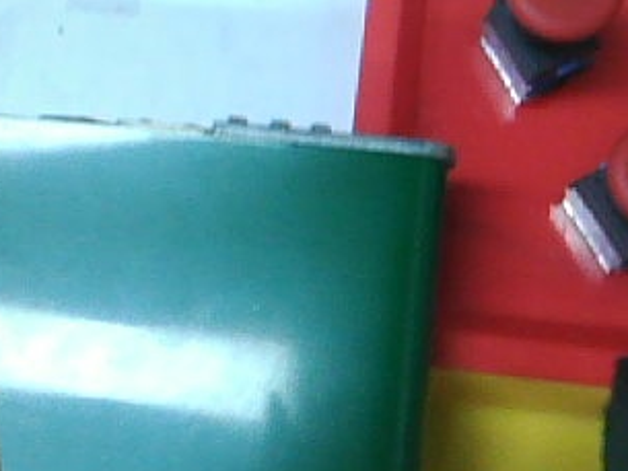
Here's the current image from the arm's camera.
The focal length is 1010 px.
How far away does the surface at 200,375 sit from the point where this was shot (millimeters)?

It's 319 millimeters away.

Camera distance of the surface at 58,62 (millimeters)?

Depth: 409 millimeters.

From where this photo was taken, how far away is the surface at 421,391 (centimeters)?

Depth: 31.7 centimeters.

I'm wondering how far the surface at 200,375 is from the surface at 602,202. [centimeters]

Just about 14.8 centimeters.

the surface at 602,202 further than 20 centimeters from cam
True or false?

true

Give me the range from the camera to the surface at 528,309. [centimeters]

38.2 centimeters.

